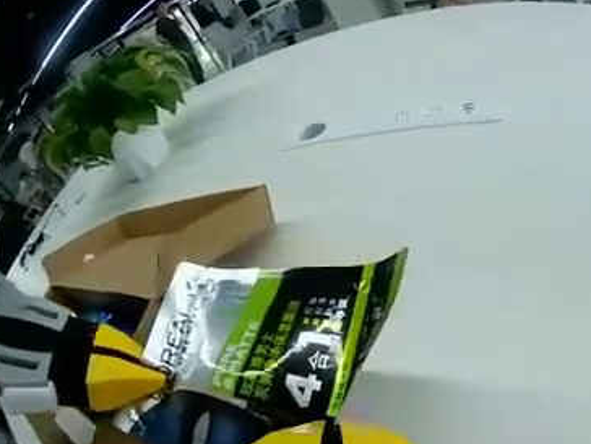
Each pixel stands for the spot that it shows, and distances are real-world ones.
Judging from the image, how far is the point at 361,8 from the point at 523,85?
Roughly 2725 millimeters
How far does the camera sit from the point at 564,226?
Roughly 202 millimeters
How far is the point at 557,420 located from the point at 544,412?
Roughly 10 millimeters
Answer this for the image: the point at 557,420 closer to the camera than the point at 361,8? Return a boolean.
True
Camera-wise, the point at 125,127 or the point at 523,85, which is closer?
The point at 523,85
